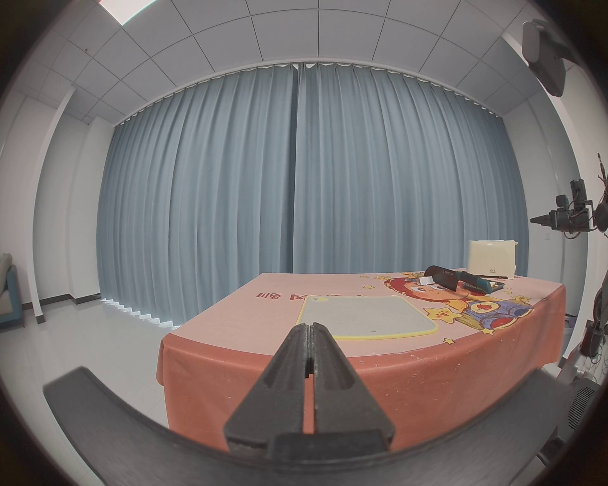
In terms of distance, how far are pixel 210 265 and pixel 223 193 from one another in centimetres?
63.1

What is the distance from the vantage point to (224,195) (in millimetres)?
1321

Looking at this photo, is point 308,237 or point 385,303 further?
point 308,237

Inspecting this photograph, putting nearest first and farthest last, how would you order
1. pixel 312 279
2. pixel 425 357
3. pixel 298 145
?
pixel 425 357
pixel 312 279
pixel 298 145

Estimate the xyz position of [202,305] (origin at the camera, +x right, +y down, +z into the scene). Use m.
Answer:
(-0.924, 0.584, 1.312)

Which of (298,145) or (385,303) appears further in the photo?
(298,145)

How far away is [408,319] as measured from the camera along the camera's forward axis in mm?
270

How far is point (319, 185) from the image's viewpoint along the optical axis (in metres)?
1.245

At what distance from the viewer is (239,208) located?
50.99 inches

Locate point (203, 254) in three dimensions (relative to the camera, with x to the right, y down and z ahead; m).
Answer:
(-0.884, 0.108, 1.325)

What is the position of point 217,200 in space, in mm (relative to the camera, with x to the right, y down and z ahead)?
(-738, -356, 1297)

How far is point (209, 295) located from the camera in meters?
1.325

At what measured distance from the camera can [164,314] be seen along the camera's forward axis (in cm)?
133.8

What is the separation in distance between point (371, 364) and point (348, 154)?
1.408m

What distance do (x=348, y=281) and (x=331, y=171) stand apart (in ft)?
3.152

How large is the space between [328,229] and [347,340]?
1.070 m

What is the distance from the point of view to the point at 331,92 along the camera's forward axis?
1259 mm

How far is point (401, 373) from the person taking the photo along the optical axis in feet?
0.512

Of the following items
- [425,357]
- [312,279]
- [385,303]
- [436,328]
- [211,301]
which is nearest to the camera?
[425,357]

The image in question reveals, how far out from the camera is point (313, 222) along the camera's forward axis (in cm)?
126.3

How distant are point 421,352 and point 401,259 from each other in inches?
48.98

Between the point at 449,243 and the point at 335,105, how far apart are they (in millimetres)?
1661
